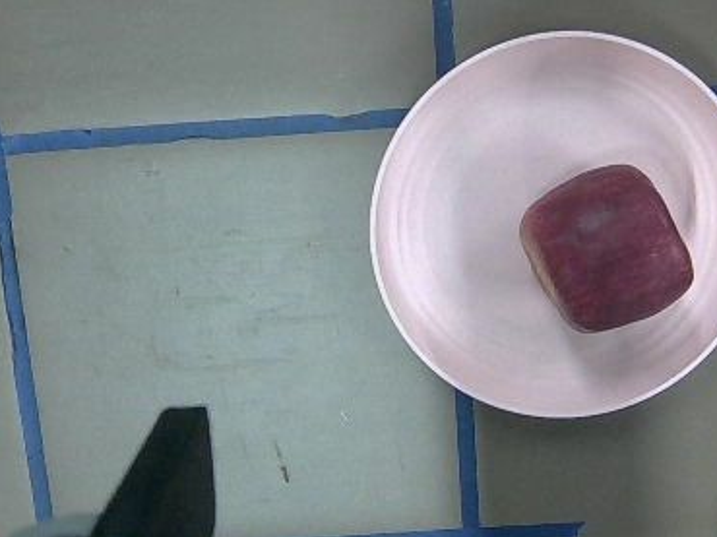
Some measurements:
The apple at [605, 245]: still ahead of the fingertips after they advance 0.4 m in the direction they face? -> No.
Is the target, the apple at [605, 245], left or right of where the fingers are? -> Right.
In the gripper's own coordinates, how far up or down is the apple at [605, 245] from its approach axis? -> Down 0.028 m.
